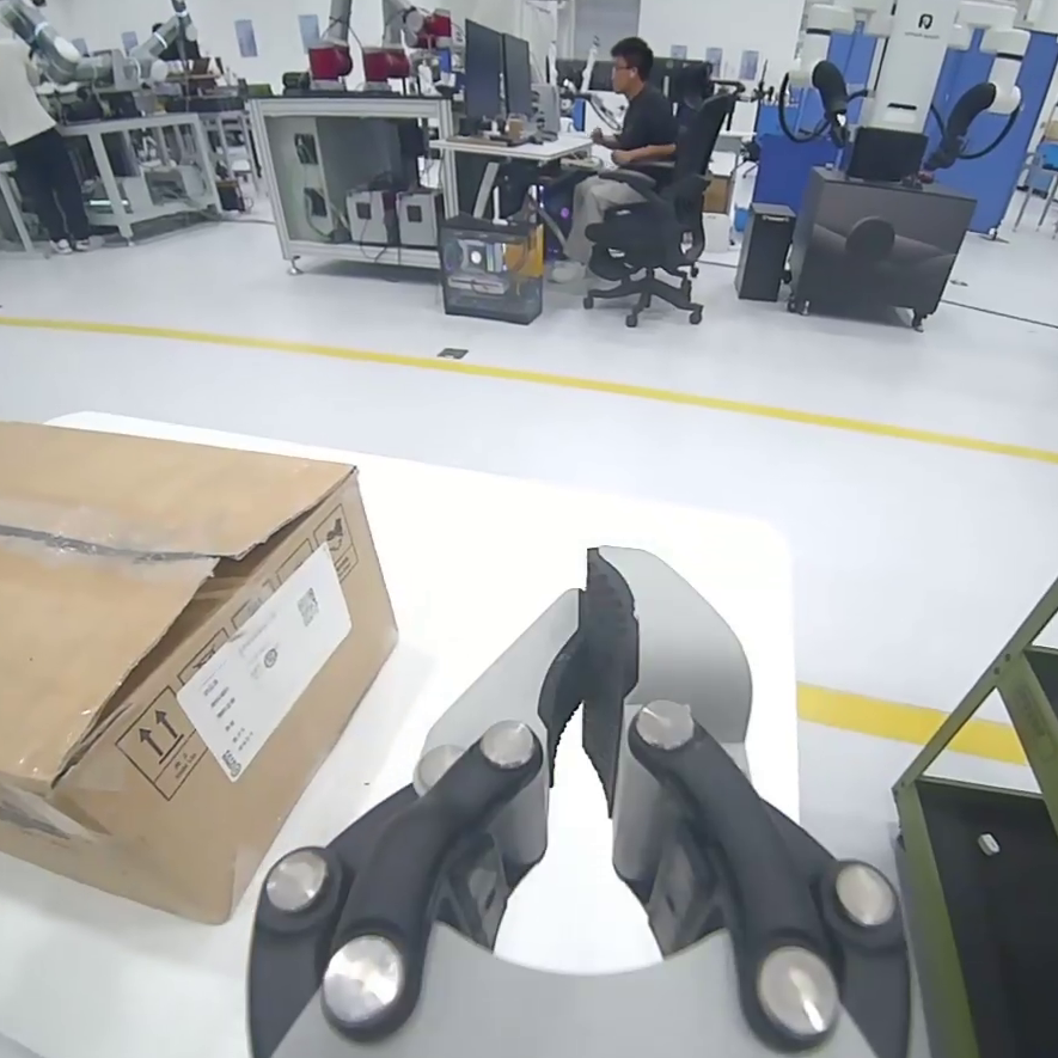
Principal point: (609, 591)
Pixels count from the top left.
xyz of the white label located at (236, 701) relative to the camera, in cm, axes x forward, y left, z up. (30.9, 19.4, -5.6)
